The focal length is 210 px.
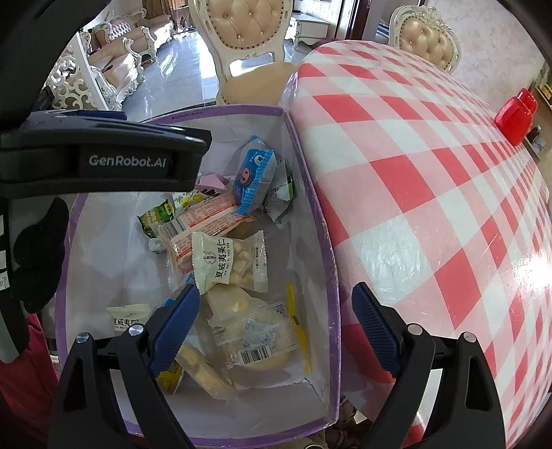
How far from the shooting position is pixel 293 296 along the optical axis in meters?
0.221

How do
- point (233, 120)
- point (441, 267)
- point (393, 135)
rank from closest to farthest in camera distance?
point (441, 267) < point (393, 135) < point (233, 120)

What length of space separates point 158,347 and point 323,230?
0.423 ft

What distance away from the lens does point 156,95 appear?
152.0 centimetres

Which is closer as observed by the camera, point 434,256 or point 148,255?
point 434,256

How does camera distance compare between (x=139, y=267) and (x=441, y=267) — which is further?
(x=139, y=267)

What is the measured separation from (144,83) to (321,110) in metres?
2.678

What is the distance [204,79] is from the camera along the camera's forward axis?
165.3 centimetres

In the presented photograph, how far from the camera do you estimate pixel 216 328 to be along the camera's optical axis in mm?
187

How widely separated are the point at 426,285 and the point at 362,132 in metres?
0.161

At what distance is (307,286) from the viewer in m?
0.191

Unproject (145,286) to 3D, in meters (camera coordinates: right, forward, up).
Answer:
(-0.175, 0.238, -0.076)

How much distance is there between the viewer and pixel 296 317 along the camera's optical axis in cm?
20.9

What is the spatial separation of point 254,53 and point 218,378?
1.157 metres

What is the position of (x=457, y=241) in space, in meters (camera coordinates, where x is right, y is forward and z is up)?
(0.173, 0.149, -0.011)

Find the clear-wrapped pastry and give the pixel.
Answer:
(255, 340)

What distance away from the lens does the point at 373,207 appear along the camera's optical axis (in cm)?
15.6

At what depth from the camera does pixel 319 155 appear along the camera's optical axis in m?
0.176

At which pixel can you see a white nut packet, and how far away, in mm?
(229, 263), 215 mm

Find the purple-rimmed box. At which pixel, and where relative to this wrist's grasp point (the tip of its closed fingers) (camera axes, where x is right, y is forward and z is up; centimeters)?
(331, 263), offset (3.7, 1.3, 1.4)
